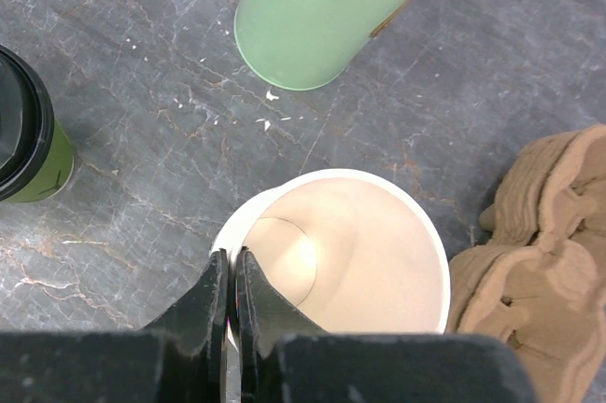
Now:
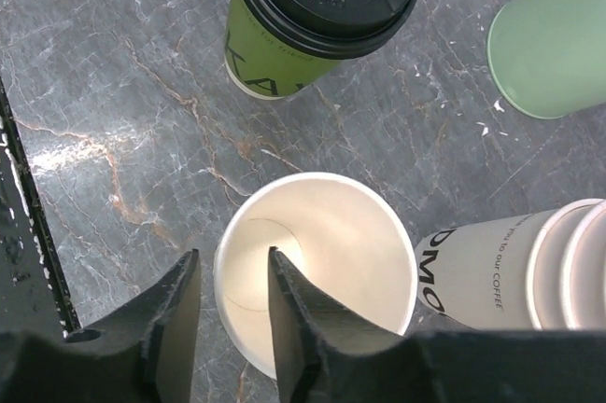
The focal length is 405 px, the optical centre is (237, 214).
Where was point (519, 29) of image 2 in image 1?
[245, 28]
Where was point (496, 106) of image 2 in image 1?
[269, 97]
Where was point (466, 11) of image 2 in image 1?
[205, 24]
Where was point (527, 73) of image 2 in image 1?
[270, 63]
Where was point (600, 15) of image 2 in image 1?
[273, 11]
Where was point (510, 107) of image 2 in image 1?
[283, 91]
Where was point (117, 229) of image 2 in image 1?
out of view
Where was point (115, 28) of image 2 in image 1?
out of view
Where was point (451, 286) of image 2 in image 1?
hidden
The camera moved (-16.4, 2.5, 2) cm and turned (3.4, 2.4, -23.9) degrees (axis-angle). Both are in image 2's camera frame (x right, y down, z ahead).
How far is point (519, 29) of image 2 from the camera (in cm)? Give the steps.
Same point in image 1: (245, 28)
Lens distortion: small
Without the rotation = (245, 28) rotated by (-3.4, -2.4, 23.9) degrees = (296, 71)
Parallax in x = 296 - 519 = -223 px
Pixels from centre = 296 - 237 = 59 px
Depth = (focal length · move right - pixels from centre · move ahead) / parallax = (405 · (-16.4) - 59 · 2) / (-223) = (-6642 - 118) / (-223) = -6760 / (-223) = 30.3 cm
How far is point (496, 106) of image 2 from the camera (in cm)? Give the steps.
Same point in image 1: (269, 97)
Lens distortion: small
Without the rotation = (269, 97) rotated by (-3.4, -2.4, 23.9) degrees = (291, 141)
Parallax in x = 291 - 496 = -205 px
Pixels from centre = 291 - 237 = 54 px
Depth = (focal length · move right - pixels from centre · move ahead) / parallax = (405 · (-16.4) - 54 · 2) / (-205) = (-6642 - 108) / (-205) = -6750 / (-205) = 32.9 cm
